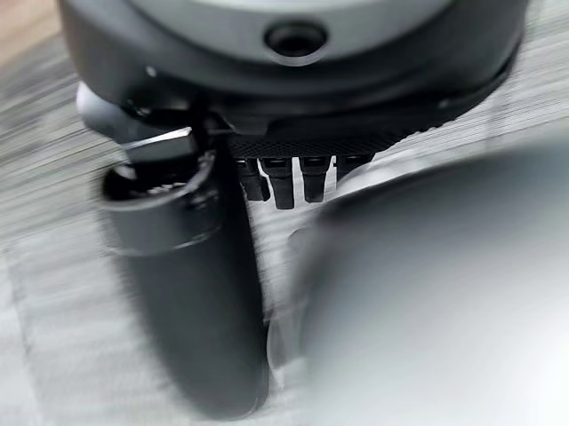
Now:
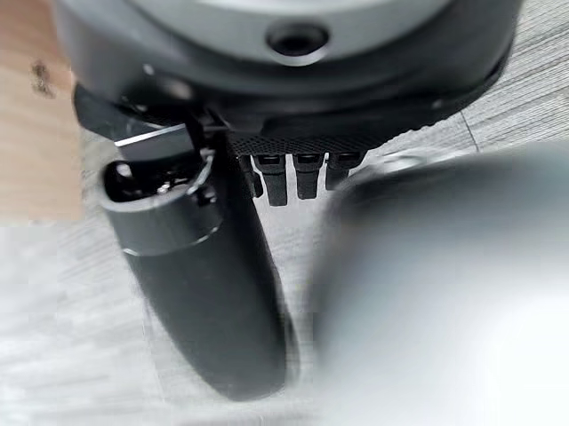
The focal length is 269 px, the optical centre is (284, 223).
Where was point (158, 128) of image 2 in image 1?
moved
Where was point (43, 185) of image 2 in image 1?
out of view
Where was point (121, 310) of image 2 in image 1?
[16, 336]
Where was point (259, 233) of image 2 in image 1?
on the gripper
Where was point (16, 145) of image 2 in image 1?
out of view
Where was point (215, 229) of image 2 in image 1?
moved
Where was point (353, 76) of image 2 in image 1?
on the gripper
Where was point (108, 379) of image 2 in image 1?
[5, 406]
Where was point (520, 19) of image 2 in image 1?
hidden
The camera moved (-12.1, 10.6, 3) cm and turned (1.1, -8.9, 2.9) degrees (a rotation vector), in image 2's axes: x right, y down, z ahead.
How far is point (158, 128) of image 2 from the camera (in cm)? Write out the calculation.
Match in image 1: it moved, so can't triangulate
Depth ≈ 5.7 cm
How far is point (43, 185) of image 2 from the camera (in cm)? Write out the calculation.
Match in image 1: out of view, so can't triangulate
Depth ≈ 78.2 cm
